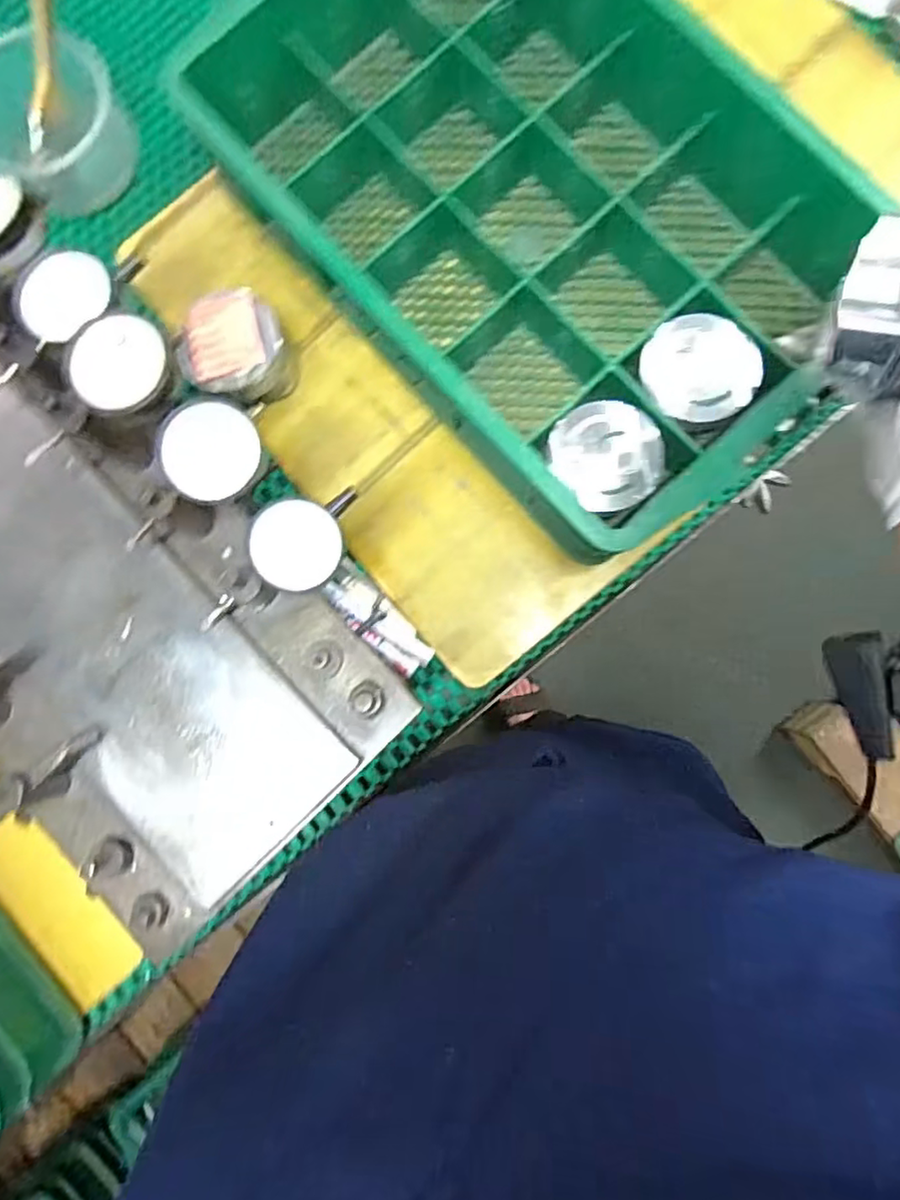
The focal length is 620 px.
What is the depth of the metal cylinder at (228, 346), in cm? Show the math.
Edges: (244, 287), (245, 406)
Physical size ≈ 9.8 cm
Size in the image = √((245 - 244)² + (406 - 287)²) = 119 px
Distance from the camera = focal length · physical size / size in the image = 620 · 9.8 / 119 = 51.1 cm
